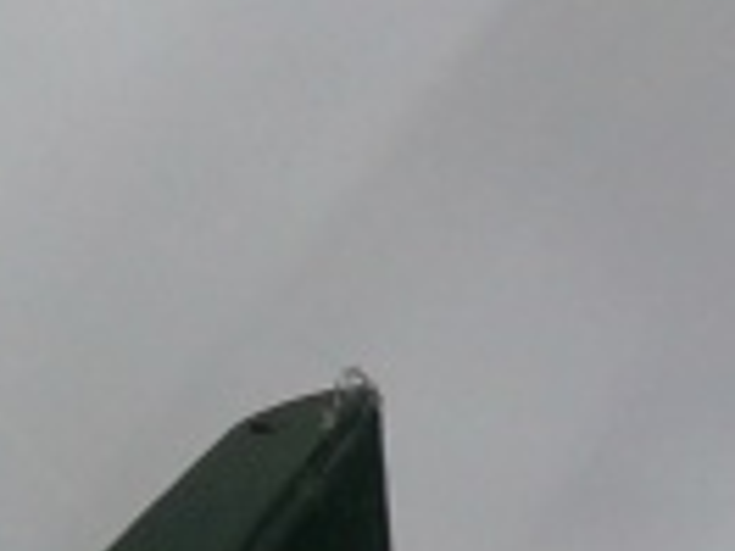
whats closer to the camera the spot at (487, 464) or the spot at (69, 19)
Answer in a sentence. Of the spot at (69, 19) and the spot at (487, 464), the one nearer the lens is the spot at (487, 464).
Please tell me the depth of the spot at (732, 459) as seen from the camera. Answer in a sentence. The distance from the camera to the spot at (732, 459) is 20.1 centimetres.
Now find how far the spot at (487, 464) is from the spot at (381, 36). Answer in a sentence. The direct distance between the spot at (381, 36) and the spot at (487, 464) works out to 10.3 centimetres.
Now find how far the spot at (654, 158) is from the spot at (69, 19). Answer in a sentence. Between the spot at (69, 19) and the spot at (654, 158), the distance is 13.4 centimetres.
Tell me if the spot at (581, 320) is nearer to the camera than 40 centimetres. Yes.
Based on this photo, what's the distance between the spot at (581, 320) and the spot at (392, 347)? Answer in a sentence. The distance of the spot at (581, 320) from the spot at (392, 347) is about 3.5 centimetres.
